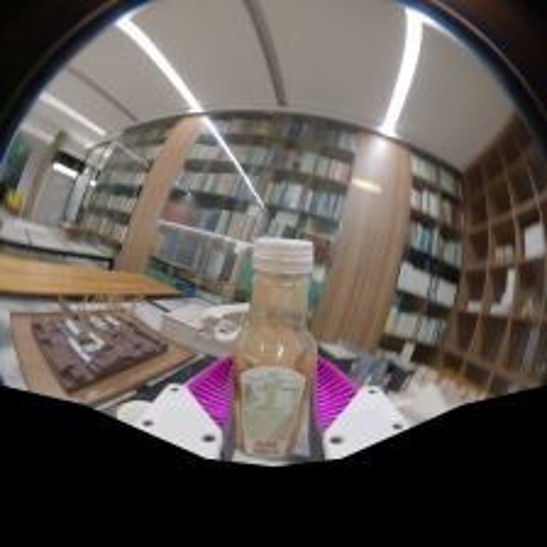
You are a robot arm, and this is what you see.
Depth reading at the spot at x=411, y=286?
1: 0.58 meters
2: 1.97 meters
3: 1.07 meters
2: 1.97 meters
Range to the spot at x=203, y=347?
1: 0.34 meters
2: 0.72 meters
2: 0.72 meters
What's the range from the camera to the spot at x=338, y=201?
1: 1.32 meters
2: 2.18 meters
2: 2.18 meters
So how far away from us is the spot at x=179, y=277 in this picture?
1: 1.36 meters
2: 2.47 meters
2: 2.47 meters
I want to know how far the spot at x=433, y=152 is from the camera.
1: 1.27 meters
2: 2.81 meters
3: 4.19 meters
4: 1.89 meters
4: 1.89 meters
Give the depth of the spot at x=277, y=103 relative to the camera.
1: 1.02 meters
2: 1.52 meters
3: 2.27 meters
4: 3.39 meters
3: 2.27 meters
